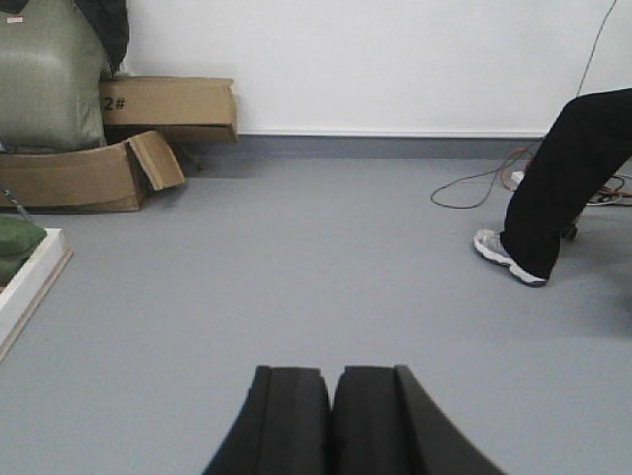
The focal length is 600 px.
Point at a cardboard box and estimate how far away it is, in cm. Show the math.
Location: (192, 110)
Endpoints: (168, 77), (168, 138)
Span in the image = 138 - 77 = 61 px
Actual span ≈ 24.7 cm
Depth = focal length × actual span / span in the image = 600 × 24.7 / 61 = 243.0 cm
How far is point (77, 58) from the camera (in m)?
2.098
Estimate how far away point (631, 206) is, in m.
2.384
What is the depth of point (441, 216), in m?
2.268
